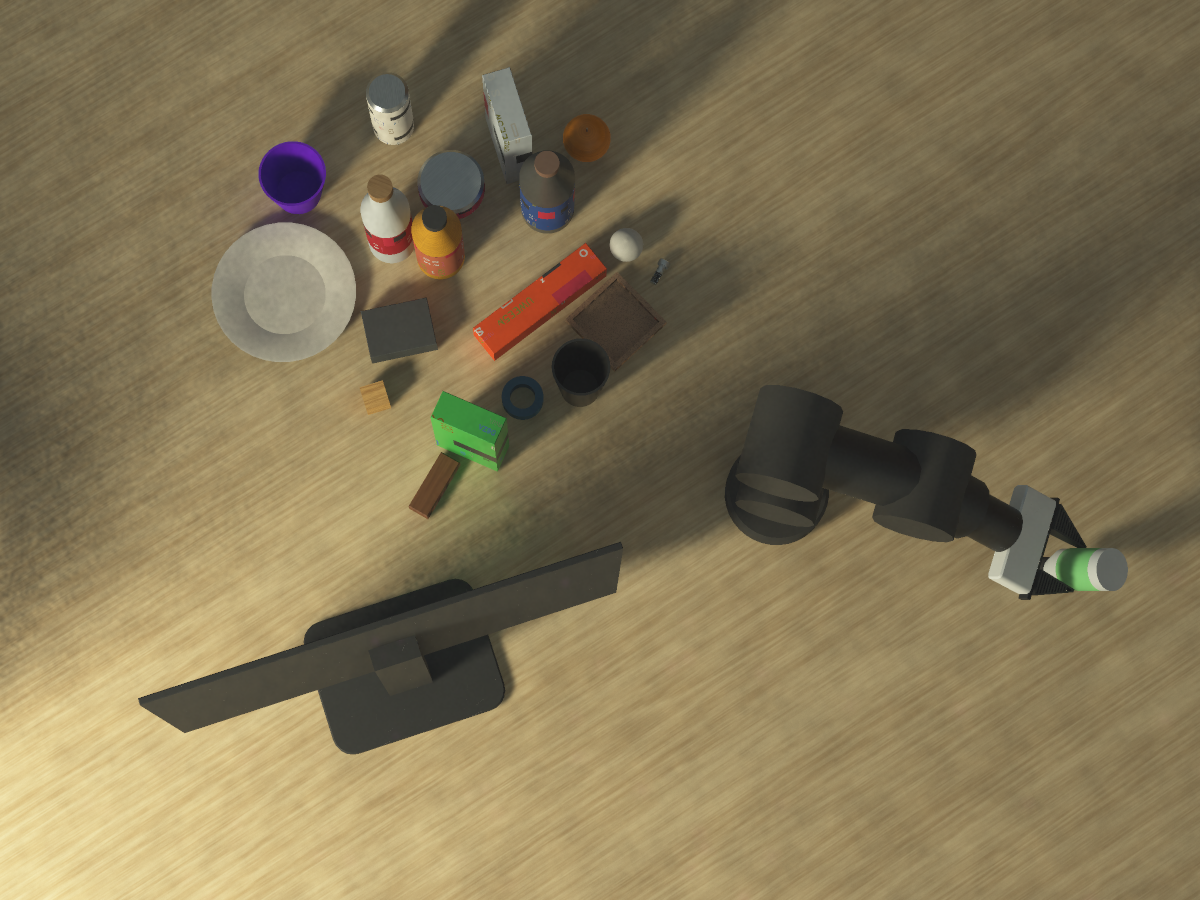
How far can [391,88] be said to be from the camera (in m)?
3.159

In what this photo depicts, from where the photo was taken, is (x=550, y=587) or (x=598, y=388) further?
(x=598, y=388)

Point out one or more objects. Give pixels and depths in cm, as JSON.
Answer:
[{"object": "plate", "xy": [283, 292], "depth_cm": 323.9}, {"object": "monitor", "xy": [396, 657], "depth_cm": 287.3}]

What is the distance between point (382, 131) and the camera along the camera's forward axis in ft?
10.608

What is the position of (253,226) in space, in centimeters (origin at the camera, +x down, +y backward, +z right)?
(-28.5, -326.0, -44.2)

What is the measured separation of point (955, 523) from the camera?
295.0 cm

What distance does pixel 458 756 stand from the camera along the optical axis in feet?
10.273

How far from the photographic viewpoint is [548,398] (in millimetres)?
3222

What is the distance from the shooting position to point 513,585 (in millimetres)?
2769

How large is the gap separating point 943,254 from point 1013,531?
0.430 metres

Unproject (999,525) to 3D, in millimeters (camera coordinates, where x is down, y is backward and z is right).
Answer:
(89, -3006, 470)

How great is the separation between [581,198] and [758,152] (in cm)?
23.6

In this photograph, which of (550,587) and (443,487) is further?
(443,487)

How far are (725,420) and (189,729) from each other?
766mm

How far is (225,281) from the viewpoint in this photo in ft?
10.601

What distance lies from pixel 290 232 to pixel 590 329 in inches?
15.77

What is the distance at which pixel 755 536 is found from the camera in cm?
316.0

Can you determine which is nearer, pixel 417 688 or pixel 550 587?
pixel 550 587
